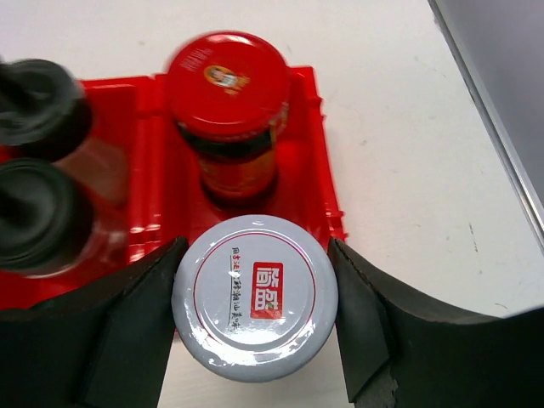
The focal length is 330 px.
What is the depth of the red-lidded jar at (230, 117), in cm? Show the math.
True size ≈ 5.9 cm
Opposite edges: (171, 112), (285, 122)
Apparent size = √((285 - 171)² + (122 - 112)²) = 114 px
Depth = focal length · true size / apparent size = 330 · 5.9 / 114 = 17.1 cm
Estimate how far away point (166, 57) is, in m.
0.342
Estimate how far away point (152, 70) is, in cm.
33.7
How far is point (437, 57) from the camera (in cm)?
35.0
